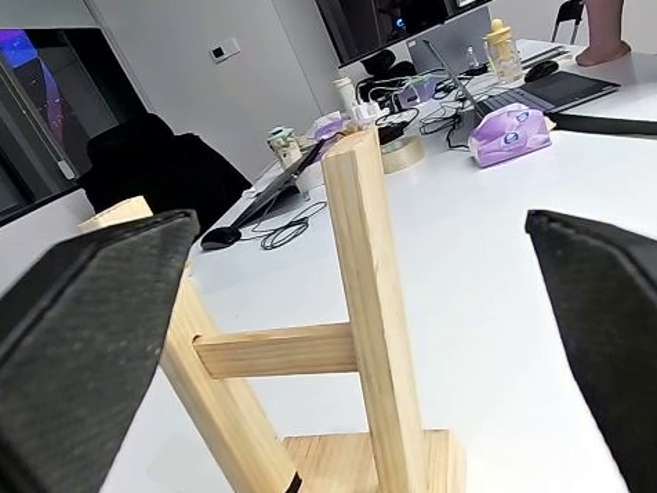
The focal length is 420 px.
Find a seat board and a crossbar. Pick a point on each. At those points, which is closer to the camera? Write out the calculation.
Seat board: at (358, 466), depth: about 26.7 cm
Crossbar: at (272, 348), depth: about 20.4 cm
Depths: 20.4 < 26.7
Closer: crossbar
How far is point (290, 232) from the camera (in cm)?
81.6
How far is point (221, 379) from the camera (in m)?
0.222
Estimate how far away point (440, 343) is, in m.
0.378
